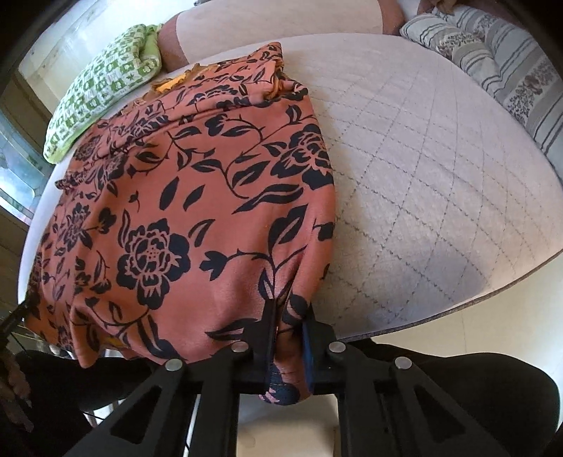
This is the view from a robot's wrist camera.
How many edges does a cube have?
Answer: A cube has twelve edges.
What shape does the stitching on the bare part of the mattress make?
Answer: The stitching makes a pattern of diamonds.
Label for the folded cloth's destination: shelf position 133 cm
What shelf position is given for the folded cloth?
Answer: 133 cm
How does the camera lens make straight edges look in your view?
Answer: Curved, like a fisheye lens
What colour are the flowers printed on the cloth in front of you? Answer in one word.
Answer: Black
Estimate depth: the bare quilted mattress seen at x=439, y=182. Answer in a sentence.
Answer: Seen from the camera, the bare quilted mattress seen at x=439, y=182 lies at a depth of 13.7 cm.
